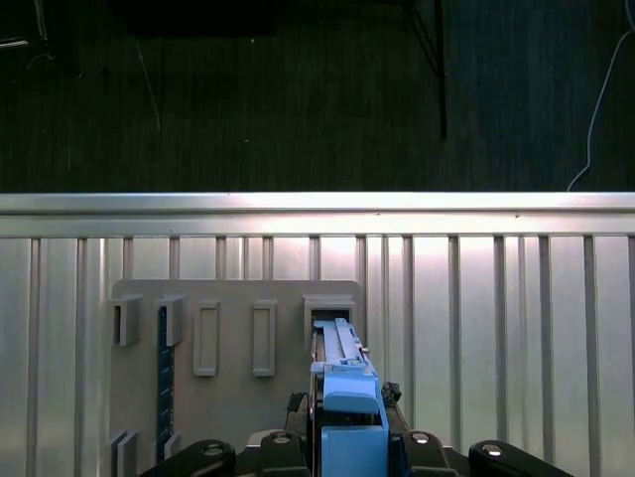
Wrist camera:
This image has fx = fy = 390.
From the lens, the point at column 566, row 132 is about 46.6in away.
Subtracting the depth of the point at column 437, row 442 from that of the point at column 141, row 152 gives 41.1in.
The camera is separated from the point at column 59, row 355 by 12.9in.
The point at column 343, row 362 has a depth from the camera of 6.4in.
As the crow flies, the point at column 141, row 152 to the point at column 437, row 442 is 48.2in.
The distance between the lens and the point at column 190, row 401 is 12.5in.
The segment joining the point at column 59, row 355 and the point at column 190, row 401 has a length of 4.7in.
